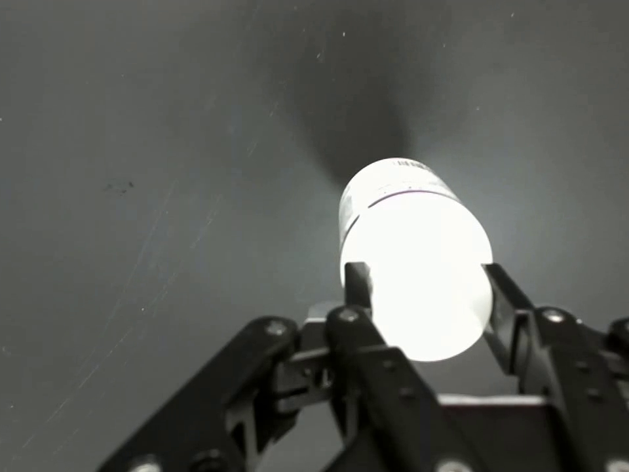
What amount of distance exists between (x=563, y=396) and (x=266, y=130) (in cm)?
23.9

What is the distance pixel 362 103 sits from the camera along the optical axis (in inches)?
11.15

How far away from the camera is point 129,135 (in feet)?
0.98

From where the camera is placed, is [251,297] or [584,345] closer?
[584,345]

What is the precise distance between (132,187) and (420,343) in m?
0.23

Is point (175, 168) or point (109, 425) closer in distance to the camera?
point (175, 168)

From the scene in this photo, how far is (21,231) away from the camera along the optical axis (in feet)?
1.07

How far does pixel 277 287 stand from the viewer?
32.9 cm

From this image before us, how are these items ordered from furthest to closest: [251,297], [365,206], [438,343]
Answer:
1. [251,297]
2. [365,206]
3. [438,343]

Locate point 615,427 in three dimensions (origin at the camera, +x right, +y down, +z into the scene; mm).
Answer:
(49, 31, 76)

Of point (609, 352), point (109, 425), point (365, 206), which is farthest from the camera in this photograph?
point (109, 425)

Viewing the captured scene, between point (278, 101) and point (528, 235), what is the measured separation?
181 mm

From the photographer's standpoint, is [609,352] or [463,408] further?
[609,352]

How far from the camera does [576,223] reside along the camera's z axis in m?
0.30

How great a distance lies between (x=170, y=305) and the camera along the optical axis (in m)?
0.34

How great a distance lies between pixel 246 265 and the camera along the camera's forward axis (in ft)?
1.06

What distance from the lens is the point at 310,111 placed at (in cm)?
28.7

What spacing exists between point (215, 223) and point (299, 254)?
0.06 meters

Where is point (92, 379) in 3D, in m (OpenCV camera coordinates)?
(-0.165, 0.106, 0.366)

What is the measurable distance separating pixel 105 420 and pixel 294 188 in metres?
0.24

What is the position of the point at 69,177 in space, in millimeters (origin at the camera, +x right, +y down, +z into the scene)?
(-153, -37, 310)

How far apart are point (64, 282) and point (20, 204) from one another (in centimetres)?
5.8

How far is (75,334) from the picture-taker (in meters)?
0.35
